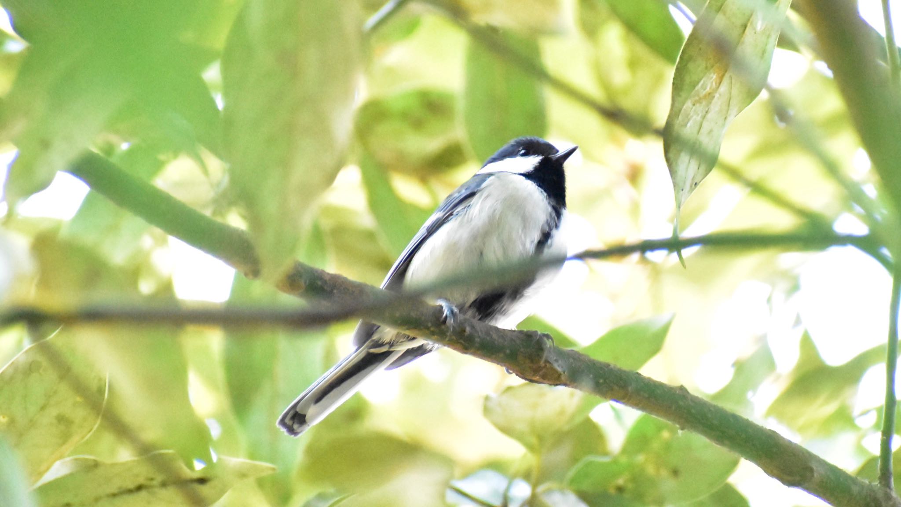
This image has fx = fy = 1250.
The longest measurement of the black and white bird at column 457, row 248 is around 0.130 meters.
The camera is separated from the black and white bird at column 457, row 248 by 0.397 meters.
In reality, the black and white bird at column 457, row 248 is 0.044 meters wide.
